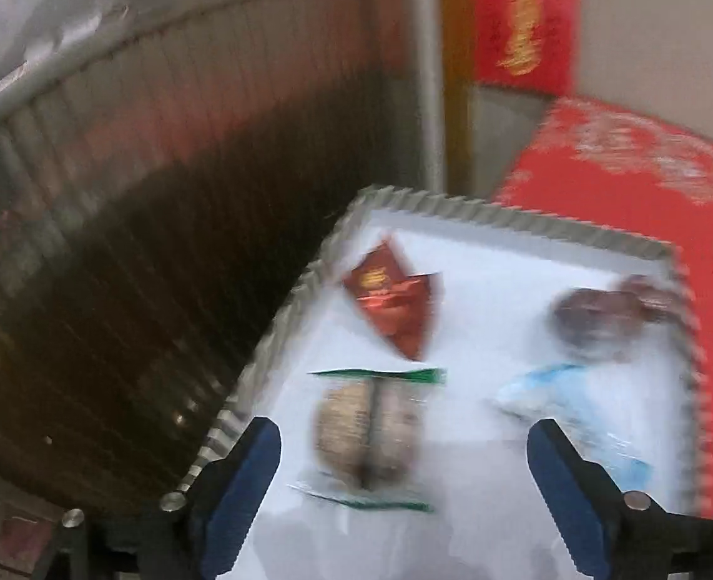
Q1. quick check: the spot at pixel (400, 567) or the spot at pixel (256, 22) closer to cam? Answer in a sentence.
A1. The spot at pixel (400, 567) is nearer.

Q2. Would you say the spot at pixel (130, 295) sits under 60 centimetres away from the camera?
A2. Yes

Q3. Measure how far the spot at pixel (116, 419) and the spot at pixel (256, 22) are from each other. Tell me briefly.
A3. Approximately 37.7 centimetres.

Q4. The spot at pixel (432, 366) is it farther from camera than the spot at pixel (231, 80)?
A4. No

Q5. I want to know how far the spot at pixel (116, 419) is from the camera. Answer in a sentence.
A5. The depth is 28.5 centimetres.

Q6. Where along the depth axis is the spot at pixel (197, 267), counting from the camera? Tell me briefly.
A6. 33.5 centimetres, roughly.

